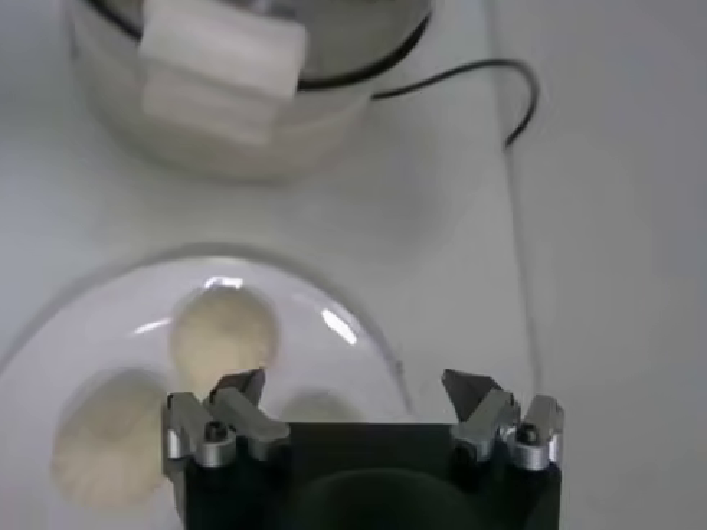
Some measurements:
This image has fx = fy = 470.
**Is the point at [157, 160] at less than 23 in from the camera? Answer yes or no.**
yes

**Which one is more distant from the lens: the point at [534, 236] or the point at [221, 337]?**
the point at [534, 236]

**Tell me how far into the scene the point at [674, 403] sits, measured from the camera. (Unit: inches)**
19.3 in

**Looking at this photo, what's the depth of the point at [547, 258] in inches?**
19.4 in

**Please determine how far apart the point at [157, 160] and the point at [534, 236] are. (Unit: inches)**
14.7 in

**Quick one: depth of the point at [307, 156] in inches?**
16.9 in

**What's the camera's distance to the point at [401, 242] in inches?**
17.5 in

**Distance from the point at [674, 403] to the point at [401, 242] in inches?**
13.0 in

